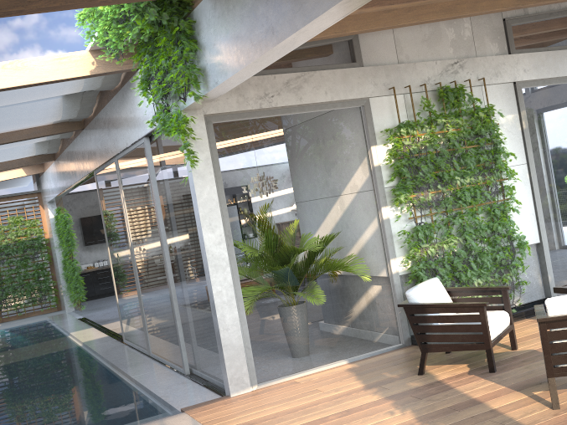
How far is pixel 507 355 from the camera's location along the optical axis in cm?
662

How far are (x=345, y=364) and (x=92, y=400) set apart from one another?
2927 millimetres

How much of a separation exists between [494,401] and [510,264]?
9.98 feet

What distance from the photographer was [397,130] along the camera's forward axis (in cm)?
771

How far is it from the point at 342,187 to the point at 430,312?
179cm

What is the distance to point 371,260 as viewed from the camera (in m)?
7.70

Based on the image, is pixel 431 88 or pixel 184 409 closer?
pixel 184 409

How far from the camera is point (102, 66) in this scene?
7996mm

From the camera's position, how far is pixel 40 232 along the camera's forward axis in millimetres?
19314

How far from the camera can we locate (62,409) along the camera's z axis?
819 cm

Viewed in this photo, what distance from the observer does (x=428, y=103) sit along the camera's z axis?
7.75 meters

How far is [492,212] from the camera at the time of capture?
26.3 ft

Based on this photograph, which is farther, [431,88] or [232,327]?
[431,88]

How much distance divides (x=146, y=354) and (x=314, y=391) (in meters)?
4.29

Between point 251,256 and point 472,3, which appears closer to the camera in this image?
point 251,256

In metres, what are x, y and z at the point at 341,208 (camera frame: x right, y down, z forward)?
(0.59, -0.04, 7.60)

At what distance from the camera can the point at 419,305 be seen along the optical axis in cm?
643

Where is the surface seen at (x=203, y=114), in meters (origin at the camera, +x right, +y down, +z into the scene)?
(-0.75, -0.93, 7.04)

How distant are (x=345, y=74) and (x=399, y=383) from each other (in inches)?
126

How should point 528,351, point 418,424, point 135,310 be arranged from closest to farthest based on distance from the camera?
point 418,424, point 528,351, point 135,310

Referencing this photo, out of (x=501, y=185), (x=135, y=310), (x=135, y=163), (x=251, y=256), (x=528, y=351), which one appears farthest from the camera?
(x=135, y=310)

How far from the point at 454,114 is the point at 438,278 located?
71.6 inches

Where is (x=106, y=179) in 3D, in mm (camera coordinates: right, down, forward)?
(-2560, -482, 10961)
